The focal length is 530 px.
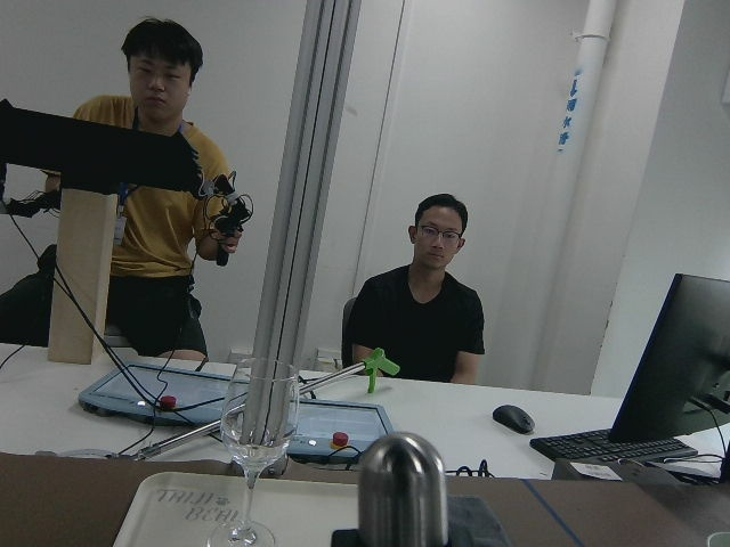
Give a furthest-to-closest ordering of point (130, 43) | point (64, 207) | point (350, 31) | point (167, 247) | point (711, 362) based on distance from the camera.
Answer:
point (167, 247), point (130, 43), point (64, 207), point (711, 362), point (350, 31)

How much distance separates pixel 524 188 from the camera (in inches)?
110.04

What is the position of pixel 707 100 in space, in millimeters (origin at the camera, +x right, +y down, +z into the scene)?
(1394, -718, 2151)

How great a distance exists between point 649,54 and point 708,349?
5.501 ft

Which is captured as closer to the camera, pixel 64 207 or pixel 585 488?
pixel 585 488

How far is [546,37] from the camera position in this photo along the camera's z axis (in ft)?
8.719

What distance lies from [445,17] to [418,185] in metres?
0.804

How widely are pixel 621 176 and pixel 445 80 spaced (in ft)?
3.100

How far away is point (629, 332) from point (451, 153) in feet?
3.889

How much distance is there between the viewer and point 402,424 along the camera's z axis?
1178mm

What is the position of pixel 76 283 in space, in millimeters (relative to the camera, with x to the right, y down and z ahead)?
(-657, 15, 1206)

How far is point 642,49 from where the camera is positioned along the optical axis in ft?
7.230

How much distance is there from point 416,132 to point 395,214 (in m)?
0.418

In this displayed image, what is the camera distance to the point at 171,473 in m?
0.645

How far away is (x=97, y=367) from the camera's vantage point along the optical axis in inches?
48.17

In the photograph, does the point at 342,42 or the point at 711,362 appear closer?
the point at 342,42

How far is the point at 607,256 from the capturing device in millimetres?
2301

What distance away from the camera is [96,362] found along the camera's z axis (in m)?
1.246

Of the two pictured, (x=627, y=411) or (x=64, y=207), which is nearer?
(x=627, y=411)

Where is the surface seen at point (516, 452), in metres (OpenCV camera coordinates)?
(0.325, 0.381, 1.146)

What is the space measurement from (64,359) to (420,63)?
2.061m

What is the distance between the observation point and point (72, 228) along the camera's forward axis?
3.889 feet

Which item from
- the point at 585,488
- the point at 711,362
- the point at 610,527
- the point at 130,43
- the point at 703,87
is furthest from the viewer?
the point at 703,87
